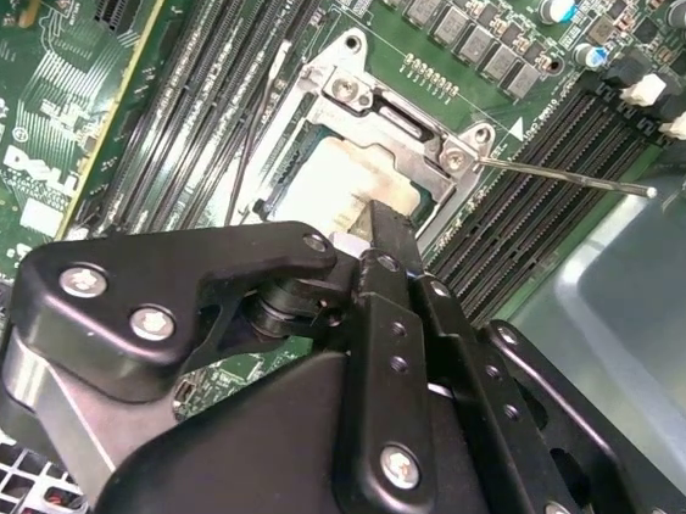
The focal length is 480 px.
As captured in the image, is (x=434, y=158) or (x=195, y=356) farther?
(x=434, y=158)

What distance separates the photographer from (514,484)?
0.07m

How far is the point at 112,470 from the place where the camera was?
2.29 inches

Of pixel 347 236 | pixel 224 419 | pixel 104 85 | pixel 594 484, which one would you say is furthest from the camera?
pixel 104 85

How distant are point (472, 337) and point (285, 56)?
0.11m

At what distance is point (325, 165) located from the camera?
0.17 m

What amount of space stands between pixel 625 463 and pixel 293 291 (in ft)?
0.24

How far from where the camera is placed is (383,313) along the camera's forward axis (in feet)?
0.31

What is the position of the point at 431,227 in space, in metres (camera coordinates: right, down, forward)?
(0.035, -0.012, 0.191)

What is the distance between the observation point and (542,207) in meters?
0.19

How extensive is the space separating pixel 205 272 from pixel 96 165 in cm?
8.8

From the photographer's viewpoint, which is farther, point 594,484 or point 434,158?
point 434,158

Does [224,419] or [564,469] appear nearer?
[224,419]

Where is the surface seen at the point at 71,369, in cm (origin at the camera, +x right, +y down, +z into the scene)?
(-3.7, 1.6, 6.6)

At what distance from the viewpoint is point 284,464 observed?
6.3cm

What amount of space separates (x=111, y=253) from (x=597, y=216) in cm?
18.3

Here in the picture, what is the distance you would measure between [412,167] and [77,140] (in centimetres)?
12.2

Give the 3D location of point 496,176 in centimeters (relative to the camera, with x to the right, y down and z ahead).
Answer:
(5.9, -3.1, 18.5)

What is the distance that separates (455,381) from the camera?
0.09 meters

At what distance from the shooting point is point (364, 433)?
6.5cm

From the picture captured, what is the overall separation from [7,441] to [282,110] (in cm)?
23.0

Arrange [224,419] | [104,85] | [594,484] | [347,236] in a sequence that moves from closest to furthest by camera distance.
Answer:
[224,419]
[594,484]
[347,236]
[104,85]

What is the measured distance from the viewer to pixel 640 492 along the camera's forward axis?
0.08 m
